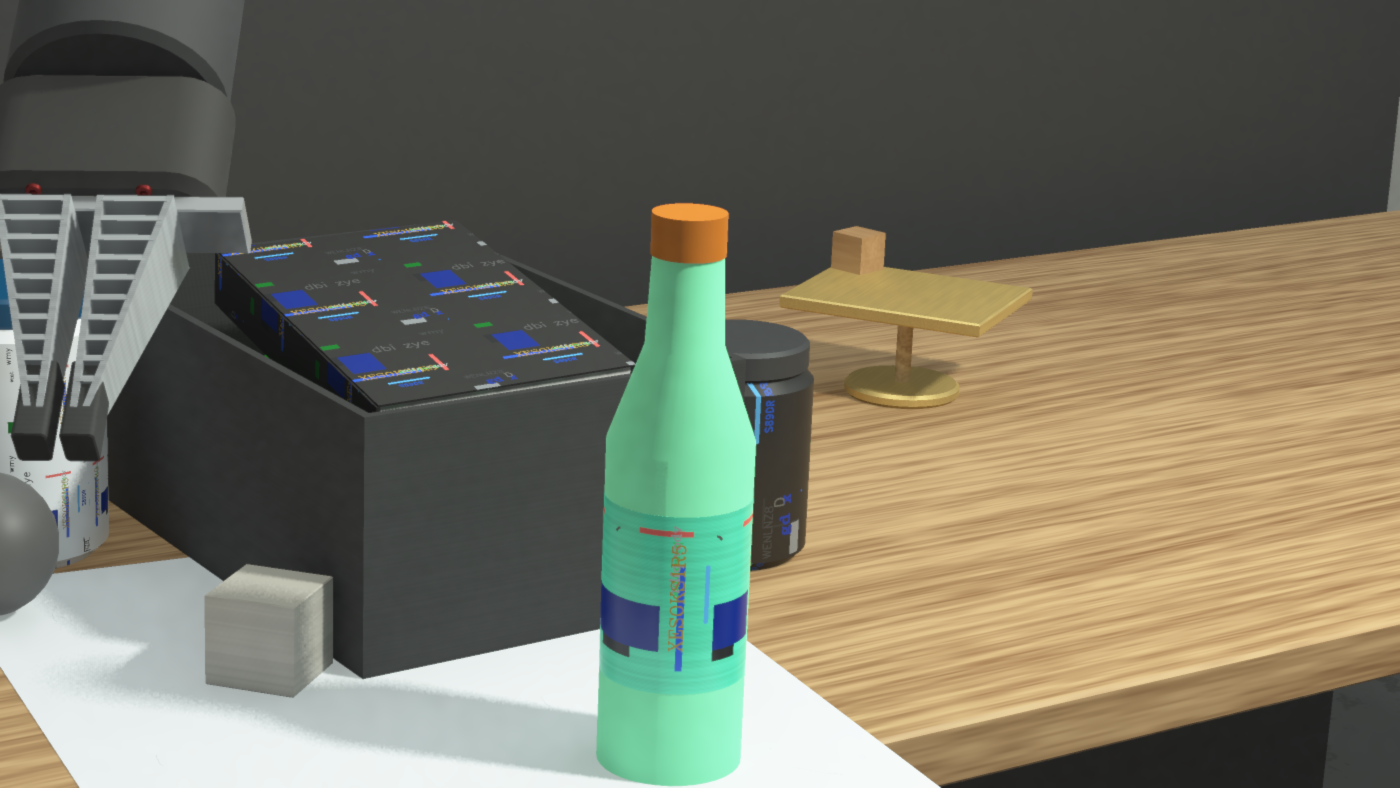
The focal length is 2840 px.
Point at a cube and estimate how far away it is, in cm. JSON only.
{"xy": [268, 630], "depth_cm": 121.5}
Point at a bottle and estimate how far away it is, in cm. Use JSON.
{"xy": [677, 526], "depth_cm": 111.7}
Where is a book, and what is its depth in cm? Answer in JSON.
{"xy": [406, 317], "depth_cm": 134.9}
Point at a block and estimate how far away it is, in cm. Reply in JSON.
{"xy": [858, 250], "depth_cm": 171.4}
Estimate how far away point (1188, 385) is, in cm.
174.3
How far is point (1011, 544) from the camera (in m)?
1.449
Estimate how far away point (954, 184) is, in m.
2.082
